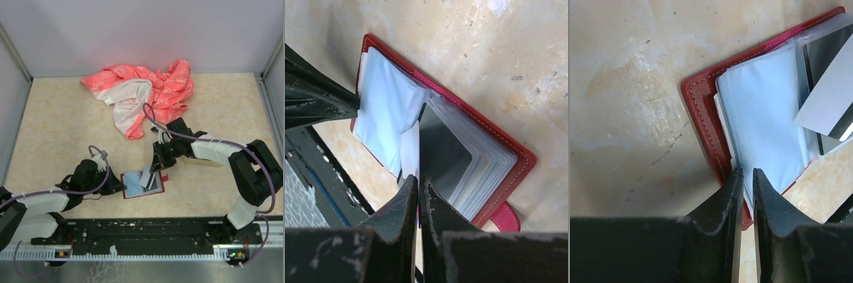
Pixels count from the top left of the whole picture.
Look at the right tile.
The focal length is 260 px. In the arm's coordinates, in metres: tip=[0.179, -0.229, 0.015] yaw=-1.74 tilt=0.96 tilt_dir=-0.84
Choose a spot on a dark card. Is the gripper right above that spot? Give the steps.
Dark card: pixel (824, 50)
Spot straight below the gripper: (746, 174)
Error right in the image: about 0.060 m
Error up in the image: about 0.076 m
Image right, in the arm's axes = (cos(yaw), sin(yaw)) = (cos(-1.74), sin(-1.74)) = (-0.168, -0.986)
Image up, in the arm's axes = (-sin(yaw), cos(yaw)) = (0.986, -0.168)
Move = error right * image right + error up * image up = 0.060 * (-0.168, -0.986) + 0.076 * (0.986, -0.168) = (0.065, -0.072) m
Target = tip + move = (0.179, -0.229) + (0.065, -0.072) = (0.244, -0.301) m
Length of the move = sqrt(0.065^2 + (-0.072)^2) = 0.097 m
Lined up (within 0.02 m)? 0.097 >= 0.02, so no
